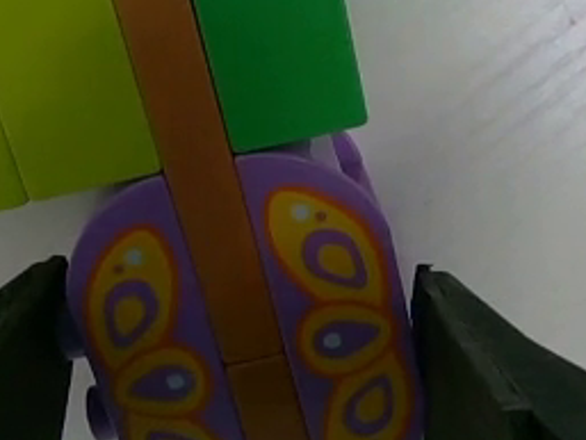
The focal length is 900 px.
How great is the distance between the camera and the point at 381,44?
14.8cm

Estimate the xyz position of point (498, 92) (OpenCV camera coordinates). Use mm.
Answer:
(35, -22, 152)

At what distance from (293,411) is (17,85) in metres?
0.062

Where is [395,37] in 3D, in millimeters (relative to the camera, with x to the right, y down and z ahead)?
(17, -30, 147)

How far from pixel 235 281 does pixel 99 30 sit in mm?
39

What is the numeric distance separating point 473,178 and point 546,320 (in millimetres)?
33

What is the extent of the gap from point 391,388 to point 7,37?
7.4cm

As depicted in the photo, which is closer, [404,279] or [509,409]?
[509,409]

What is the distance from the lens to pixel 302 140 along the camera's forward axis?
0.421 ft

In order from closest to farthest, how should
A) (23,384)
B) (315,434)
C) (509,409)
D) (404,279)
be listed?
(509,409)
(23,384)
(315,434)
(404,279)

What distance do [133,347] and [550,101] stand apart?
0.265ft

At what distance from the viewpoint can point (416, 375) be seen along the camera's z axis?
0.135 meters

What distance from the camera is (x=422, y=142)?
155 mm

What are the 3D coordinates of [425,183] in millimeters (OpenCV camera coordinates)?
(23, -7, 158)

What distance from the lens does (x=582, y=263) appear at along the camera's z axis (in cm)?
16.5

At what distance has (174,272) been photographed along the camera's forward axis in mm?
126

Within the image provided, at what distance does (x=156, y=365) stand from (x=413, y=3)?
0.071 meters

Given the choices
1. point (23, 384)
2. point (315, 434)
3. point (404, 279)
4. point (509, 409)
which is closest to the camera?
point (509, 409)

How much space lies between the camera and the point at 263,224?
0.408 feet

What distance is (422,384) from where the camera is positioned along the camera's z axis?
0.433 feet

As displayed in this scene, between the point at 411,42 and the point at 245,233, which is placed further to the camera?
the point at 411,42

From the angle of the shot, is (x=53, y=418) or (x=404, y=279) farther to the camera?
(x=404, y=279)

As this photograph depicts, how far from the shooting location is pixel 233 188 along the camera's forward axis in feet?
0.401
